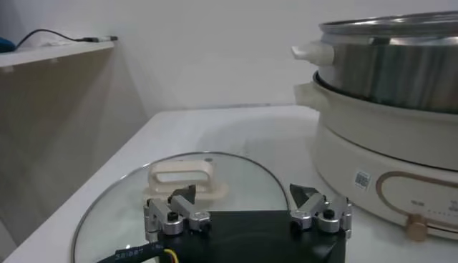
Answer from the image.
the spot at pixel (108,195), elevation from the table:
0 mm
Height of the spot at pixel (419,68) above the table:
183 mm
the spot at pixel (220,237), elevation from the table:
133 mm
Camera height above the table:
232 mm
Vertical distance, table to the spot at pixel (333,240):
128 mm
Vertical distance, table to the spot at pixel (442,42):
204 mm
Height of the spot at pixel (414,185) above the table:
68 mm
